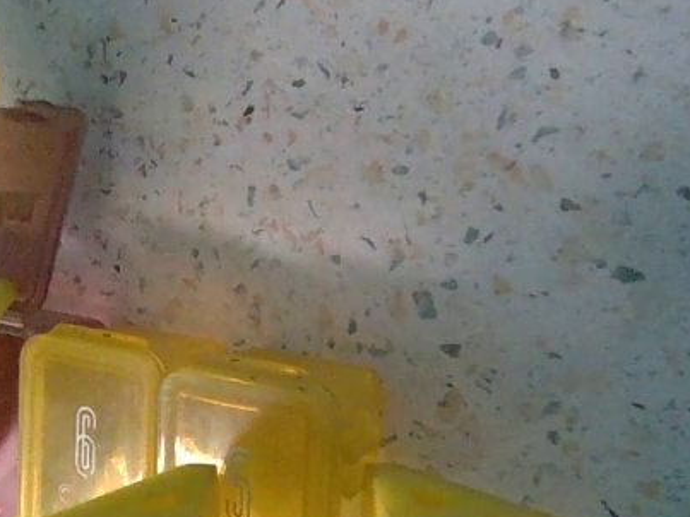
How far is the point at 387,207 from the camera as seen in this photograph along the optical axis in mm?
106

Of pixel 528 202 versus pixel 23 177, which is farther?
pixel 23 177

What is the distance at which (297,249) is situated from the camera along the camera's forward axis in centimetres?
11.3

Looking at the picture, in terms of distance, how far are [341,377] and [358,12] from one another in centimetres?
5.7

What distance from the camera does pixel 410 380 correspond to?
0.349 ft

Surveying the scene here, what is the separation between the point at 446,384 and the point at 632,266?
0.03m

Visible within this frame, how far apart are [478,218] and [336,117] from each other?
28mm

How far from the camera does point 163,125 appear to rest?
0.406ft

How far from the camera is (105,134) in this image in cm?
13.0

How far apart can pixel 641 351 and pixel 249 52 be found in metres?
0.08

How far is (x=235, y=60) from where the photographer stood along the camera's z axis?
0.12 meters

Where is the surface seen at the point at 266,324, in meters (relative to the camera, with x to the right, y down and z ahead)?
(-0.014, 0.011, 0.117)

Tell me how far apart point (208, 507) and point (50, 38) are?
0.10m

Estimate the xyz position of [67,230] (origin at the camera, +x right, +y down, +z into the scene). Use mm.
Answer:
(-58, -6, 136)

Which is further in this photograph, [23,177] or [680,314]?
[23,177]

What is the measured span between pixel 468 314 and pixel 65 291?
85 millimetres

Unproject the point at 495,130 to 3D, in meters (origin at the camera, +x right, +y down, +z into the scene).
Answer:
(0.021, -0.018, 0.099)

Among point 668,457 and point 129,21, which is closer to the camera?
point 668,457

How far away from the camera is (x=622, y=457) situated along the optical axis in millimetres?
94

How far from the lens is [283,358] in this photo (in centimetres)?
11.0

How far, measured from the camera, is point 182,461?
0.10 metres
